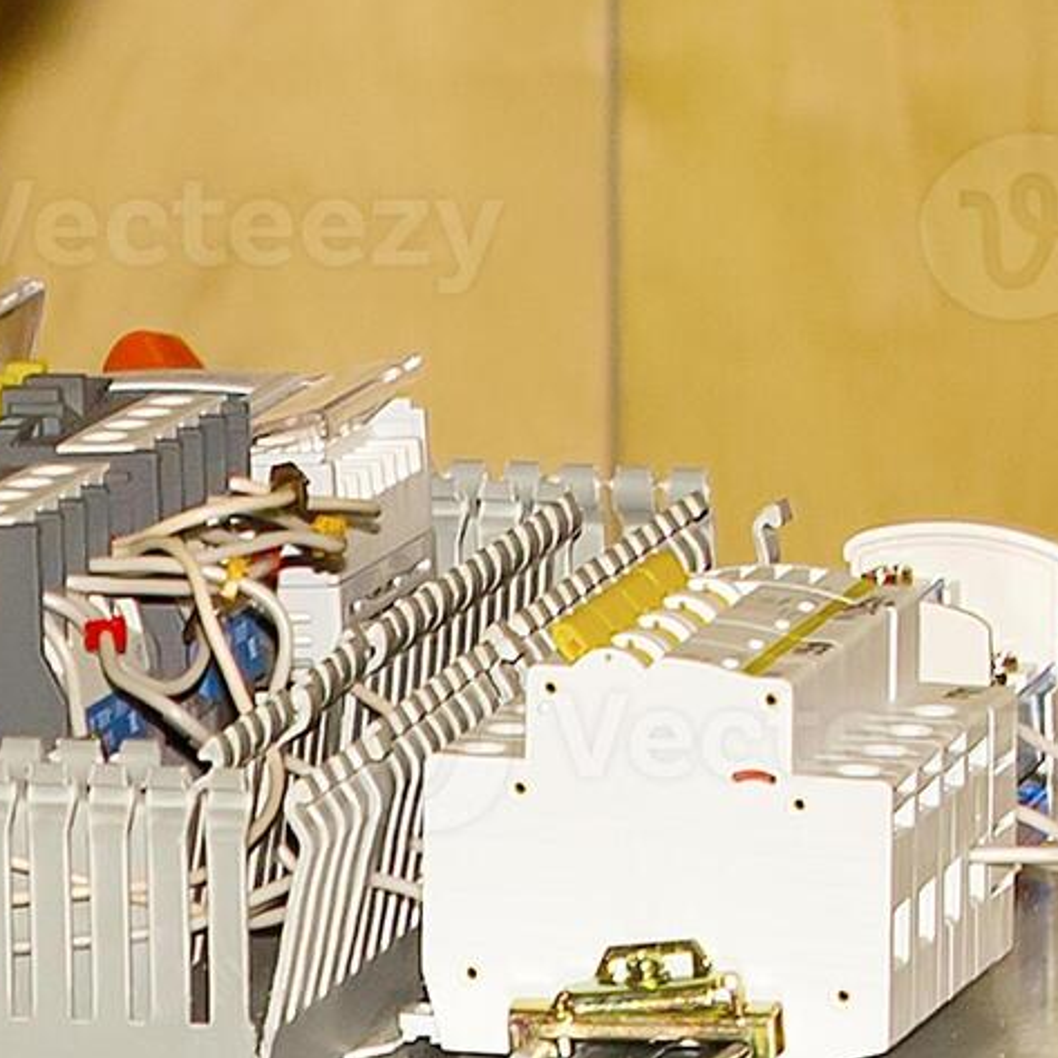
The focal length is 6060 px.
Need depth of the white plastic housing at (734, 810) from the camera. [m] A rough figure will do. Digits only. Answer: 1.08
